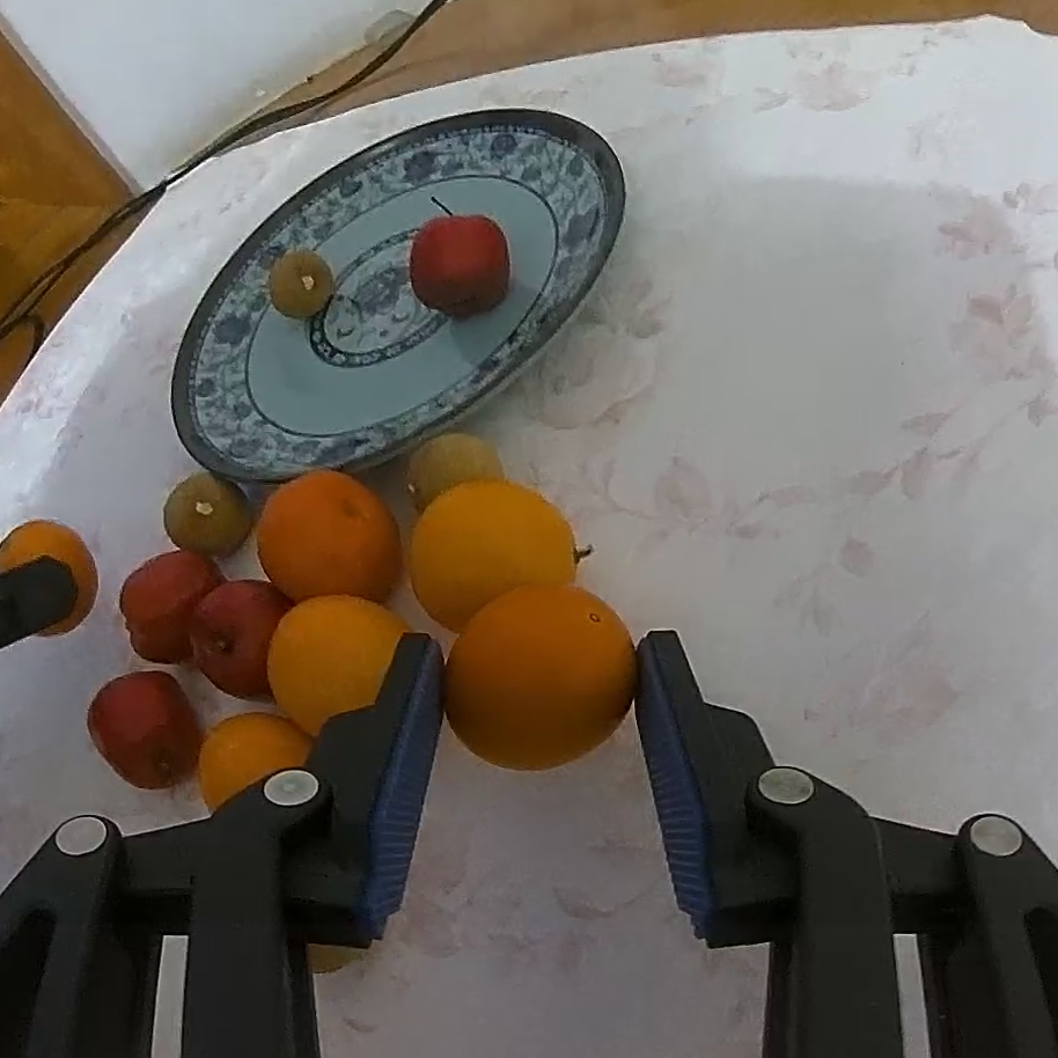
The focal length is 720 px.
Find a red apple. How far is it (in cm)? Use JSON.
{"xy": [461, 254], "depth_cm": 19.8}
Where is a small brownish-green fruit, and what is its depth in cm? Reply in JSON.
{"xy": [204, 514], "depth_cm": 19.4}
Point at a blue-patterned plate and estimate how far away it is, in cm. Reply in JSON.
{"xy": [274, 399], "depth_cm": 23.3}
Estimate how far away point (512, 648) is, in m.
0.11
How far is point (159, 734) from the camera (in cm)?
15.7
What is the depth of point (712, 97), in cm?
25.2
